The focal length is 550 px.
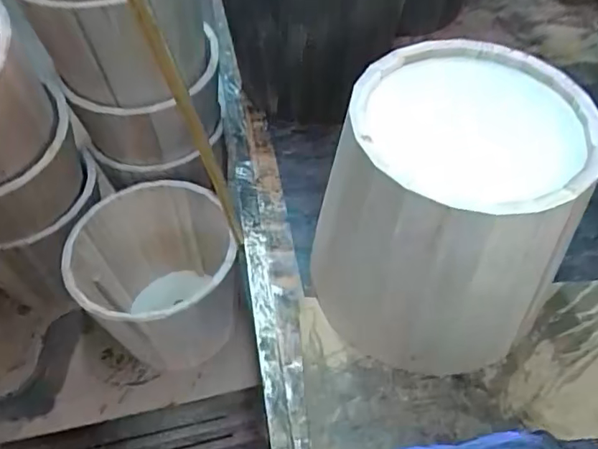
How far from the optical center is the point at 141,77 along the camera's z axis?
0.660 metres

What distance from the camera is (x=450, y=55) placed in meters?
0.425

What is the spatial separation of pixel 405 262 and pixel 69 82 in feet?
1.752

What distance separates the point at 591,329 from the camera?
504mm

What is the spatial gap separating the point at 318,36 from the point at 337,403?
0.380m

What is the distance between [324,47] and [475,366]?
1.238 ft

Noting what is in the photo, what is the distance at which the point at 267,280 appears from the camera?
541 millimetres

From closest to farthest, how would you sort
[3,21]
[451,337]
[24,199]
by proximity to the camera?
[451,337] < [3,21] < [24,199]

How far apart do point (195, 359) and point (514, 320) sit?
20.07 inches

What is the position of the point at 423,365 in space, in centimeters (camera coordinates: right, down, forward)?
(11.0, 12.3, 47.9)

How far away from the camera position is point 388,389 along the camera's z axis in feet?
1.564

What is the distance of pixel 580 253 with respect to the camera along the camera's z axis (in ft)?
1.813

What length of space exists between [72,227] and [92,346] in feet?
0.752

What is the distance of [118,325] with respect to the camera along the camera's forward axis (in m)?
0.685

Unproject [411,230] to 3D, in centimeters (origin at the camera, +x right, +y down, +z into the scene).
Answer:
(7.7, 0.4, 37.2)

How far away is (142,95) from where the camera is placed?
68.4 cm

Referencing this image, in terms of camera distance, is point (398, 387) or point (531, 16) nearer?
point (398, 387)

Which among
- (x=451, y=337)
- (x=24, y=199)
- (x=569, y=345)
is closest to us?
(x=451, y=337)

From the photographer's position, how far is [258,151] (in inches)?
25.26

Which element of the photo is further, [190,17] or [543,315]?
[190,17]

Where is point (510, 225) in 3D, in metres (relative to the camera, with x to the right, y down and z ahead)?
(0.132, 0.000, 0.340)

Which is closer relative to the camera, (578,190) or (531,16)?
(578,190)

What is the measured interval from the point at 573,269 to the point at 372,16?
0.332 metres
